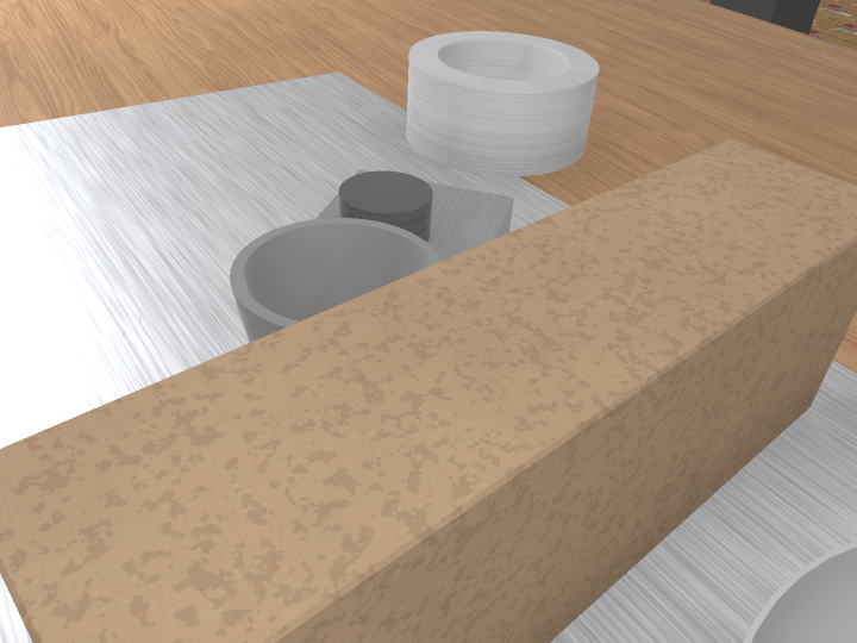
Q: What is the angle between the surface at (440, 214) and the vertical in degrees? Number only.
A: 90
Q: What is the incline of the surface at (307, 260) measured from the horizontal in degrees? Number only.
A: 81
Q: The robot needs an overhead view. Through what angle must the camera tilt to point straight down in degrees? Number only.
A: 54
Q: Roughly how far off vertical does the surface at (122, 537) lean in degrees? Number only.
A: 90
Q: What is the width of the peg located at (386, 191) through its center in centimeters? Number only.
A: 3.4
